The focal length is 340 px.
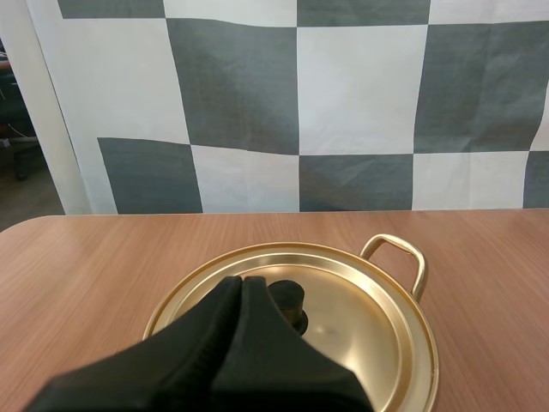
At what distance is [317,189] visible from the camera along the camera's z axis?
46.2 cm

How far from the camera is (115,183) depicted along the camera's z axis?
533mm

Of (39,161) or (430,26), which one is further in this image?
(39,161)

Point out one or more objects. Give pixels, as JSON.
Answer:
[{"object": "black knob", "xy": [287, 302]}]

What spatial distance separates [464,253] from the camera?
374 millimetres

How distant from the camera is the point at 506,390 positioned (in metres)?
0.23

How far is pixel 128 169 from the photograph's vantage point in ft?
1.69

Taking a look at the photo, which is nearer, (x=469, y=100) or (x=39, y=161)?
(x=469, y=100)

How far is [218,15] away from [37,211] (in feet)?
6.96

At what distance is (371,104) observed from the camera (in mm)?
430

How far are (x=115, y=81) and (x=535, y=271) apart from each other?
0.56 m

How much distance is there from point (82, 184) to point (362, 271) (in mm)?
492

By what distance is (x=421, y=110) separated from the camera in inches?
17.04

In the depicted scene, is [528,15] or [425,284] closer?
[425,284]

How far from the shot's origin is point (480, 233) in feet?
1.35

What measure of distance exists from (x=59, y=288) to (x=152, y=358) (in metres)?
0.34

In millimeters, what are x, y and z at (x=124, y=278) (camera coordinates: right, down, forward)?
(-164, 77, 349)

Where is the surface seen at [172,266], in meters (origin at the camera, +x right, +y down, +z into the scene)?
(-0.118, 0.067, 0.365)
